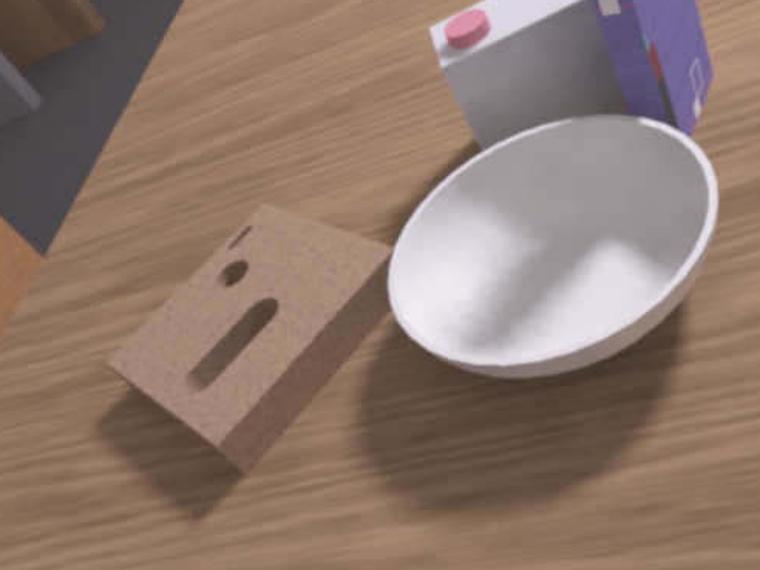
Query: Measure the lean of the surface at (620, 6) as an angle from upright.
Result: 0 degrees
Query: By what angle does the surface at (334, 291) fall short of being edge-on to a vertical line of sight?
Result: 90 degrees
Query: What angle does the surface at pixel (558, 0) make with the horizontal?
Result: 1 degree
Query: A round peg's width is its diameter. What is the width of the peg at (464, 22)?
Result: 22 mm
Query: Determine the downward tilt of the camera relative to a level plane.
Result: 37 degrees
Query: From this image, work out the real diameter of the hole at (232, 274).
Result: 20 mm
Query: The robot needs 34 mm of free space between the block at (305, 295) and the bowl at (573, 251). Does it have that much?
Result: No
